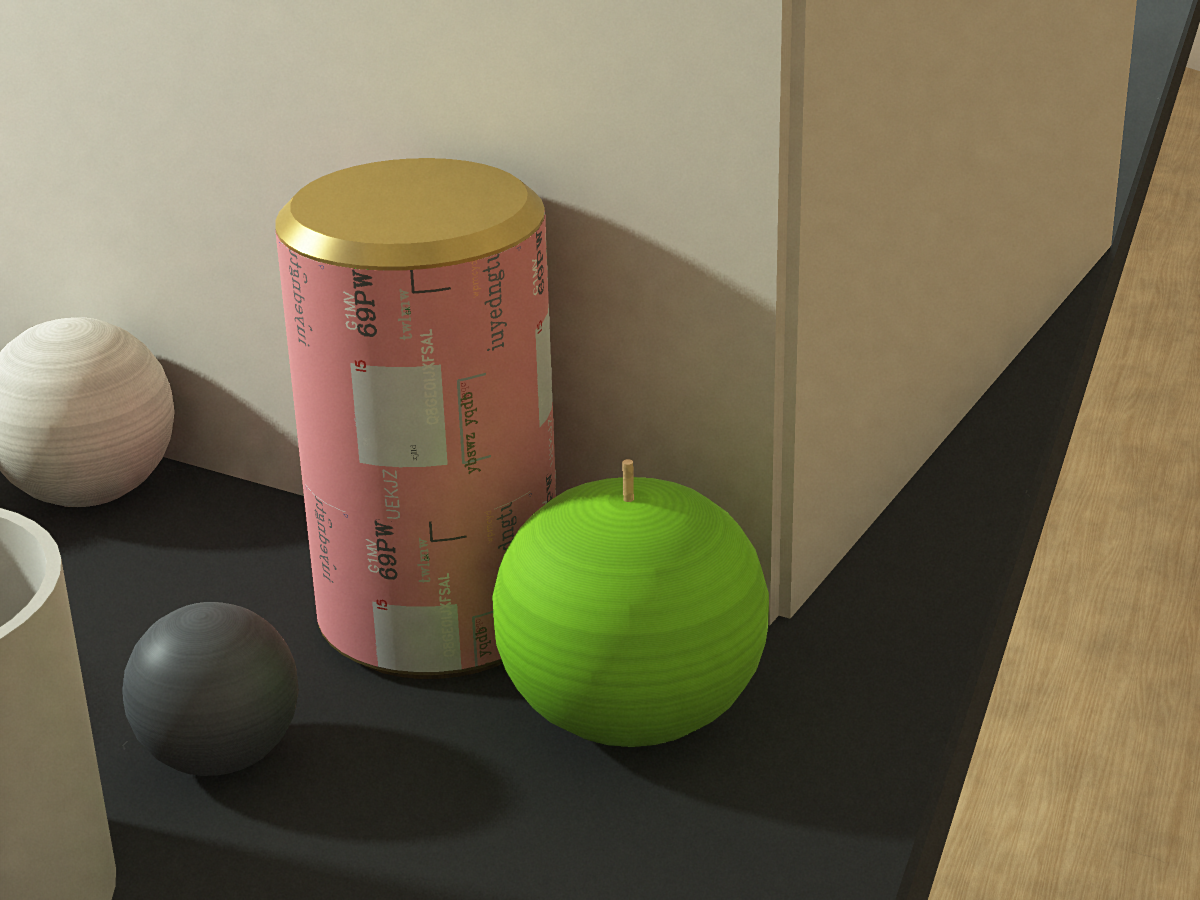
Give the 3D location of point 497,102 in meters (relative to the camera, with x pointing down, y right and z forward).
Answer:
(-0.089, -0.026, 0.509)

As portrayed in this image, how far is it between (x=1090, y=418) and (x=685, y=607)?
1873 mm

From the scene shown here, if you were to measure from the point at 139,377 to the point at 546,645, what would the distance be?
7.24 inches

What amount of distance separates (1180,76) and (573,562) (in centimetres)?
66.3

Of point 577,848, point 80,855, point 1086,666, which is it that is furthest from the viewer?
point 1086,666

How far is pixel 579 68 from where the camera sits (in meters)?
0.492

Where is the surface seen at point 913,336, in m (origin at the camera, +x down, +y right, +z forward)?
(-0.033, 0.091, 0.580)

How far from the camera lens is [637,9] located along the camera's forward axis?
18.77 inches

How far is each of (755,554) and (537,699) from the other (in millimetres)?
64

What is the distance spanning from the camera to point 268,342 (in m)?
0.586

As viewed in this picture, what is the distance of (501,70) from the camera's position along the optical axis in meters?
0.504

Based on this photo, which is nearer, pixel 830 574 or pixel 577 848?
pixel 577 848

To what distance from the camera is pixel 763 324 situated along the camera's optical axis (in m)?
0.497

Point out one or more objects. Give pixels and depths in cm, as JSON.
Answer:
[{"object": "ball", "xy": [81, 412], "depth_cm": 57.1}]

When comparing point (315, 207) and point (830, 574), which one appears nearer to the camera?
point (315, 207)

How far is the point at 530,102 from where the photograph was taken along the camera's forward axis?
50.4 centimetres

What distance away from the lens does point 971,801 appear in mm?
1654

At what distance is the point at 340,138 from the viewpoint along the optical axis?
1.770ft
